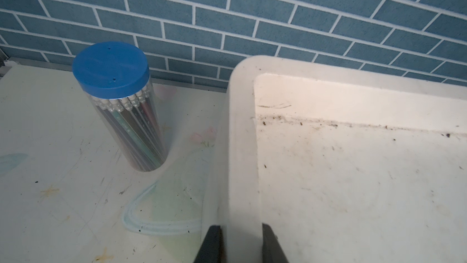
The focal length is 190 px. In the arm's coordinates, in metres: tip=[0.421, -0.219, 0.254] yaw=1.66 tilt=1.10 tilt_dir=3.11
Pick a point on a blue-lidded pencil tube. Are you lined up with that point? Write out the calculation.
Blue-lidded pencil tube: at (122, 104)
Where the gripper would land, going straight down: (239, 227)
Gap right in the image ≈ -0.108 m
Gap up in the image ≈ 0.113 m
Image right, in the arm's axes = (cos(yaw), sin(yaw)) = (cos(1.66), sin(1.66)) = (-0.089, 0.996)
Image up, in the arm's axes = (-sin(yaw), cos(yaw)) = (-0.996, -0.089)
Move = gap right × image right + gap up × image up = -0.108 × (-0.089, 0.996) + 0.113 × (-0.996, -0.089) = (-0.103, -0.118) m
New position = tip + move = (0.421, -0.219) + (-0.103, -0.118) = (0.318, -0.337) m
Distance to move = √((-0.103)² + (-0.118)²) = 0.157 m
Lined up (within 0.02 m)? 0.157 ≥ 0.02, so no
